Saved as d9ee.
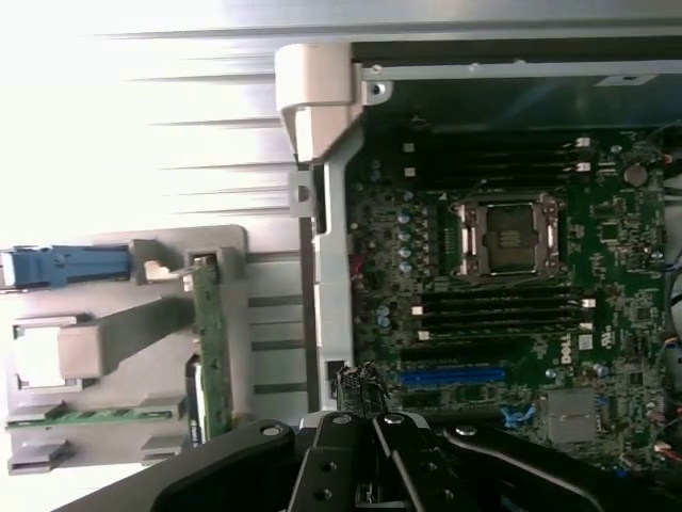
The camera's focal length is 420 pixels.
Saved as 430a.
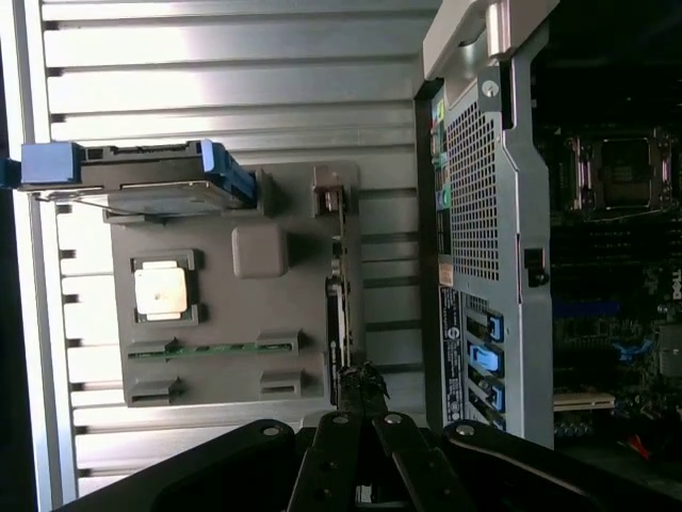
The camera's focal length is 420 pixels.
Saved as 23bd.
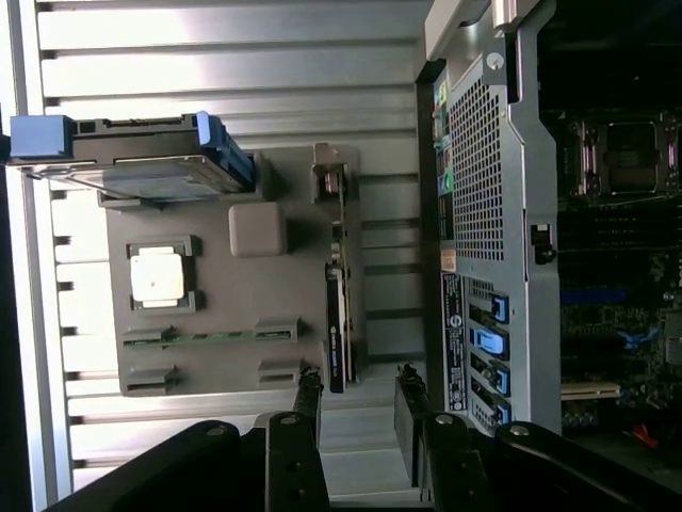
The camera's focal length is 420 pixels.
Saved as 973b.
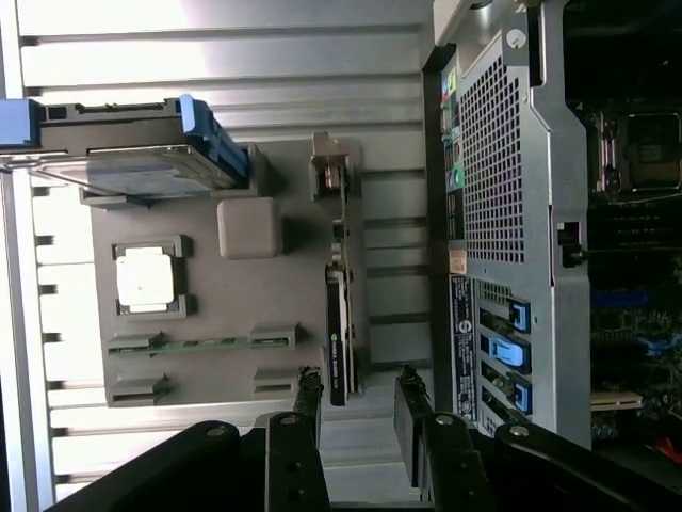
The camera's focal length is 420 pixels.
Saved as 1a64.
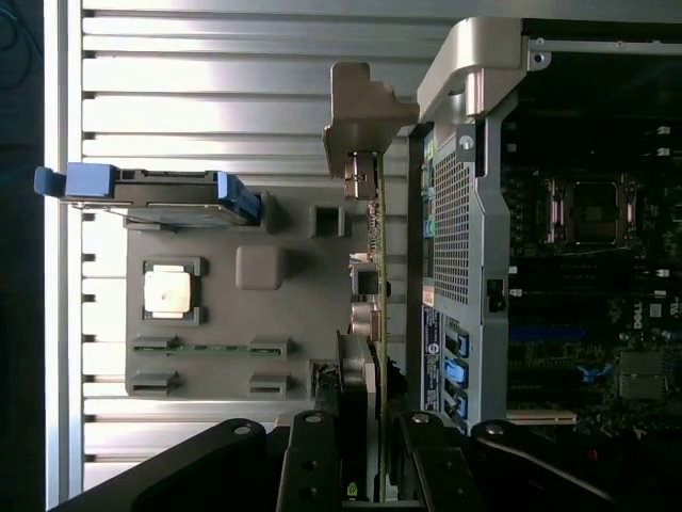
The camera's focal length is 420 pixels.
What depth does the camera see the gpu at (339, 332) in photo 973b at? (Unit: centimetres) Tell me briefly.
27.4 centimeters from the camera.

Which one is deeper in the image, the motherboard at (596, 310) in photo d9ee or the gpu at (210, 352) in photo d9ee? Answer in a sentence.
My answer is the motherboard.

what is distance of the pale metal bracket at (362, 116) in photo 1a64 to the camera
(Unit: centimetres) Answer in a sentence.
I'd say 12.1 centimeters.

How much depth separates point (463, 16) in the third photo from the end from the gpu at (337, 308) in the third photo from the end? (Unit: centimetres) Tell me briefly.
Close to 4.9 centimeters.

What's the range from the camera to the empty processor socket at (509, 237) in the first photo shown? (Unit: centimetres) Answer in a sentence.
It's about 36.8 centimeters away.

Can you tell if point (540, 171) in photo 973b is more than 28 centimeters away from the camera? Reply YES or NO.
NO

